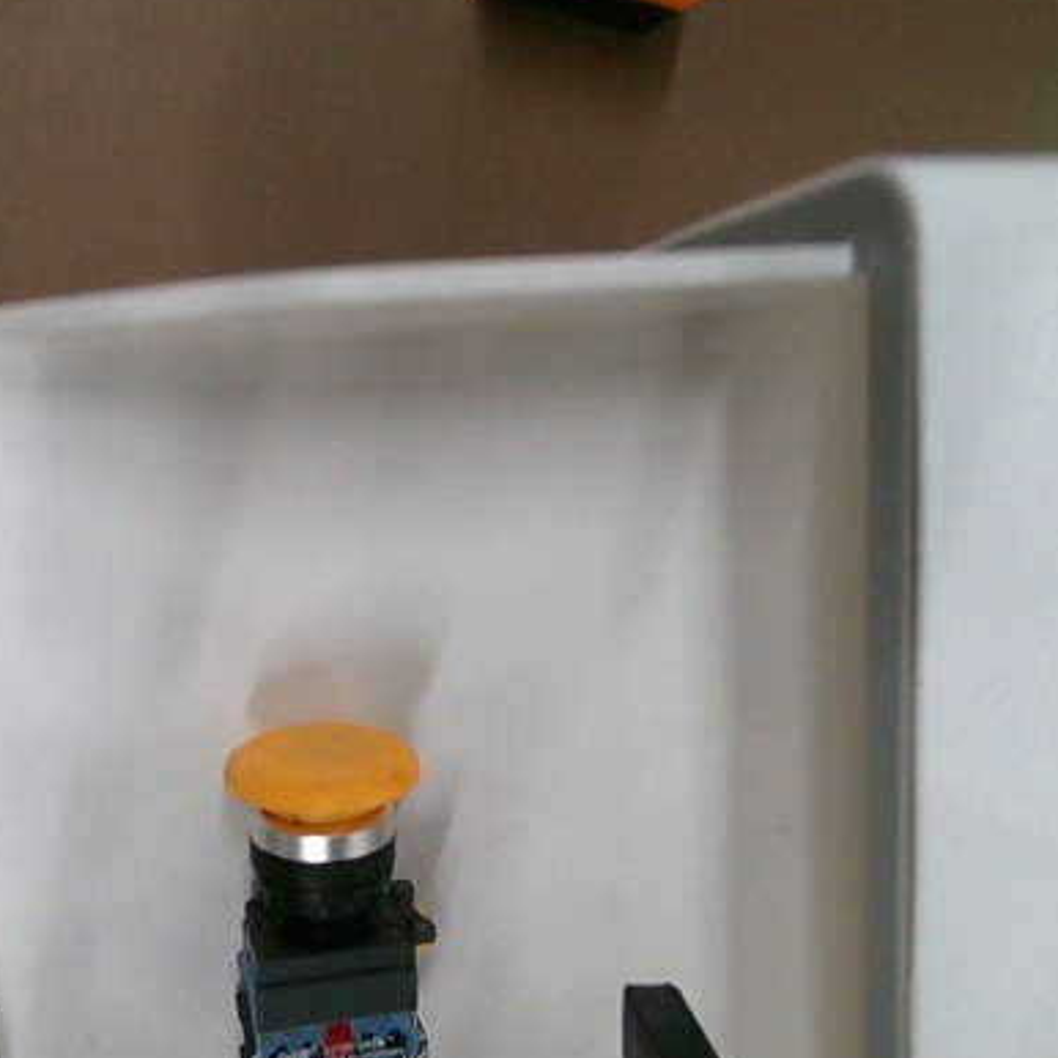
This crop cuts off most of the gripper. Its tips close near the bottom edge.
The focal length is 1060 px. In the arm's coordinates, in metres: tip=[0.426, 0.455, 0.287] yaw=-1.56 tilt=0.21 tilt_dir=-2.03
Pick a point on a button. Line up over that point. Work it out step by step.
Button: at (322, 905)
Going straight down, the gripper lands at: (278, 868)
Offset right in the picture ≈ 0.008 m
Offset up in the picture ≈ -0.008 m
Picture right, in the arm's axes = (cos(yaw), sin(yaw)) = (cos(-1.56), sin(-1.56)) = (0.011, -1.000)
Picture up, in the arm's axes = (-sin(yaw), cos(yaw)) = (1.000, 0.011)
Move = offset right * picture right + offset up * picture up = 0.008 * (0.011, -1.000) + (-0.008) * (1.000, 0.011) = (-0.008, -0.008) m
Target = tip + move = (0.426, 0.455) + (-0.008, -0.008) = (0.418, 0.447) m
Distance to move = sqrt((-0.008)^2 + (-0.008)^2) = 0.011 m
Lined up to begin with (within 0.02 m)? 0.011 < 0.02, so yes
